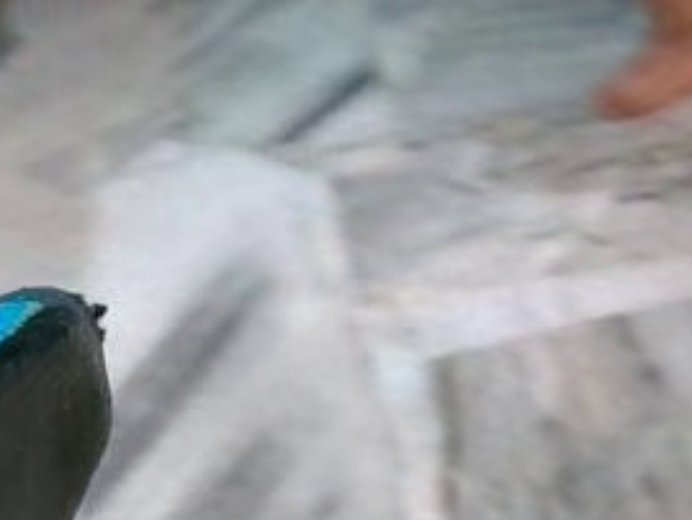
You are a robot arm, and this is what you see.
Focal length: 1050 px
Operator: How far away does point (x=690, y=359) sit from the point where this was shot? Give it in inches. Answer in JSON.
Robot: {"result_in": 40.5}
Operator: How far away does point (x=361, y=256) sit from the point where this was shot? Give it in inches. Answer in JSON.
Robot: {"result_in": 48.3}
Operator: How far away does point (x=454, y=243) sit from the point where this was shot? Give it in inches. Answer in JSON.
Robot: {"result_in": 47.7}
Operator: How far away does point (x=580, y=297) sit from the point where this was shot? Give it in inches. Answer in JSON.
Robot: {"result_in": 43.9}
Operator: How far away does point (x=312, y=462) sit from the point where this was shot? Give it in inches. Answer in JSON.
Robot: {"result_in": 40.4}
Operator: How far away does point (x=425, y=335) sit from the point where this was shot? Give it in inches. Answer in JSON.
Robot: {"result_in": 44.0}
